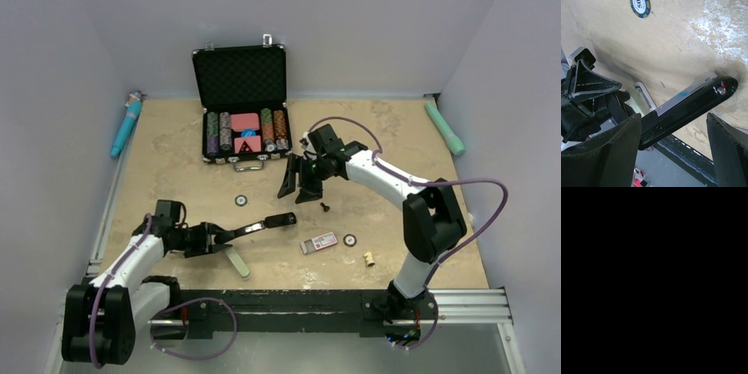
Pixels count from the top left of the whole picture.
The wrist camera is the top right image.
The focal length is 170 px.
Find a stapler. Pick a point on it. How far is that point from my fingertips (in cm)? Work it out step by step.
Where the fingertips would meet: at (672, 125), depth ≈ 14.8 cm
Stapler: at (689, 102), depth ≈ 20.9 cm
Ahead = object depth − fingertip depth = 20.9 − 14.8 = 6.1 cm
Right of the fingertips ≈ 2.0 cm
Down from the fingertips ≈ -1.7 cm
Distance = √(ahead² + right² + down²) = √(6.1² + 2.0² + (-1.7)²) = 6.6 cm
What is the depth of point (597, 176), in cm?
6.4
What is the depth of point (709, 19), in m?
0.20
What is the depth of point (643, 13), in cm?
24.8
